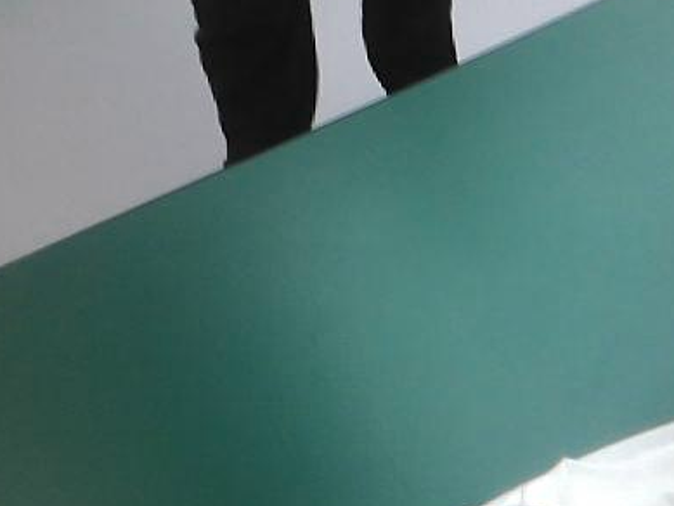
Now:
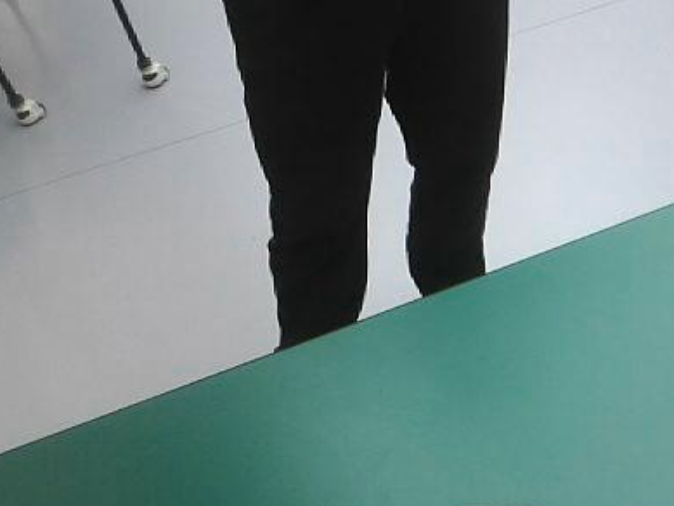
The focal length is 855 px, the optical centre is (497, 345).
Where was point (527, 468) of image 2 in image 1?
[497, 329]
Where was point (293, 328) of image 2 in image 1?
[240, 139]
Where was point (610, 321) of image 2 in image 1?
[598, 131]
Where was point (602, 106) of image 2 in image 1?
out of view
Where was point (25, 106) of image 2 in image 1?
out of view
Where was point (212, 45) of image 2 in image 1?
out of view
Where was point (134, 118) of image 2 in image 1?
out of view
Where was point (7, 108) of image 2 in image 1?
out of view
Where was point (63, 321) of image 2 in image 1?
out of view
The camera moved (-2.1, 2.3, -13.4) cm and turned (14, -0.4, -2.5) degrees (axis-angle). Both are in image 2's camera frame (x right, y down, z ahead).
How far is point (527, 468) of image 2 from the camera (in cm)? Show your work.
Match in image 1: (497, 329)
Lens distortion: small
With the camera's turn undone = (497, 329) rotated by (-14, 0.4, 2.5) degrees = (499, 541)
Shift in y = 541 - 468 = 73 px
Pixels from centre = 541 - 345 = 196 px
Depth = (focal length * move down - pixels from centre * move ahead) / shift = (855 * 2.3 - 196 * (-13.4)) / 73 = (1966.5 - (-2626.4)) / 73 = 4592.9 / 73 = 62.9 cm
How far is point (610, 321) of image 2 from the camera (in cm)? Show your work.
Match in image 1: (598, 131)
Lens distortion: small
With the camera's turn undone = (598, 131) rotated by (-14, 0.4, 2.5) degrees = (606, 349)
Shift in y = 349 - 321 = 28 px
Pixels from centre = 349 - 345 = 4 px
Depth = (focal length * move down - pixels from centre * move ahead) / shift = (855 * 2.3 - 4 * (-13.4)) / 28 = (1966.5 - (-53.6)) / 28 = 2020.1 / 28 = 72.1 cm
